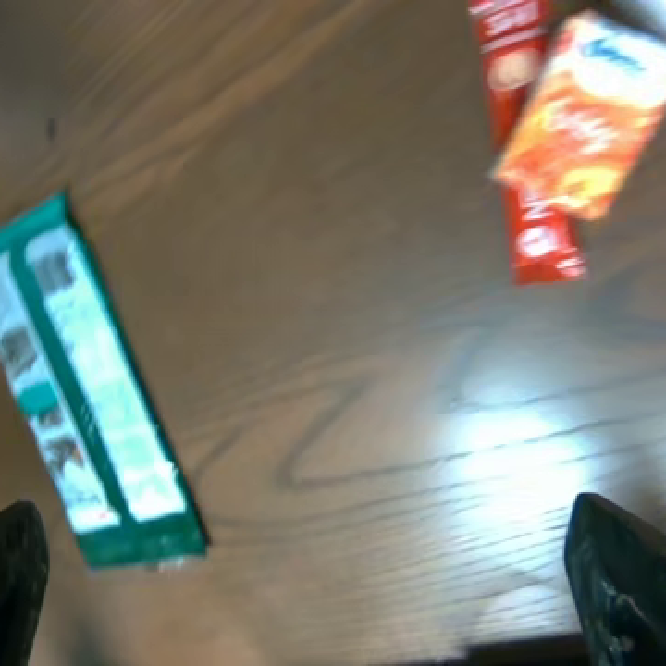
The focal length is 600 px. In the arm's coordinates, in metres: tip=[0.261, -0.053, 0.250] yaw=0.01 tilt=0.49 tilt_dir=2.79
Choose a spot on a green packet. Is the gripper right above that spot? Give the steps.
Green packet: at (28, 267)
Going straight down, the gripper lands at: (516, 282)
Error right in the image ≈ -0.362 m
Error up in the image ≈ -0.015 m (measured in the arm's xy plane; from this camera angle, the point appears above the landing spot)
Image right, in the arm's axes = (cos(yaw), sin(yaw)) = (cos(0.01), sin(0.01)) = (1.000, 0.010)
Image up, in the arm's axes = (-sin(yaw), cos(yaw)) = (-0.010, 1.000)
Move = error right × image right + error up × image up = -0.362 × (1.000, 0.010) + (-0.015) × (-0.010, 1.000) = (-0.362, -0.019) m
New position = tip + move = (0.261, -0.053) + (-0.362, -0.019) = (-0.101, -0.072) m
Length of the move = √((-0.362)² + (-0.019)²) = 0.362 m
Lined up (within 0.02 m)? 0.362 ≥ 0.02, so no
